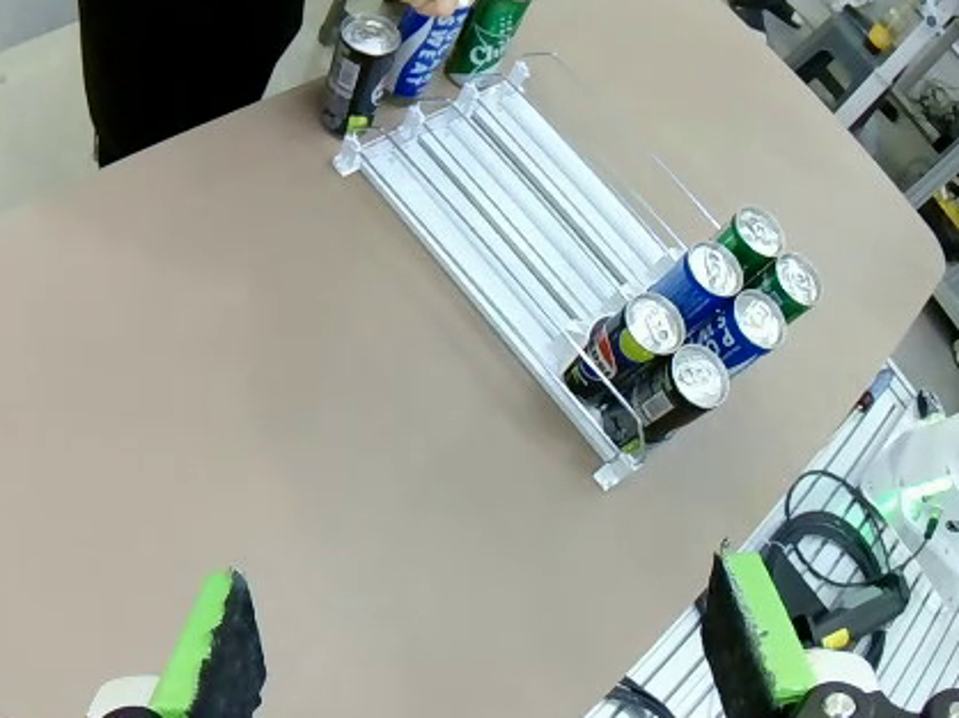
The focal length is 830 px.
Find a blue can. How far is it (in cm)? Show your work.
Position in the image: (744, 331)
Edge pixels: (722, 308), (757, 357)
Span in pixels = sqrt((757 - 722)^2 + (357 - 308)^2) = 60 px
True span: about 4.7 cm
Depth = focal length * true span / span in pixels = 830 * 4.7 / 60 = 65.0 cm
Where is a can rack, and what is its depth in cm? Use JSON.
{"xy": [526, 221], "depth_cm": 77.1}
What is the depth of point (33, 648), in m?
0.50
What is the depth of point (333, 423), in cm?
63.5
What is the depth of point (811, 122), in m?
1.02
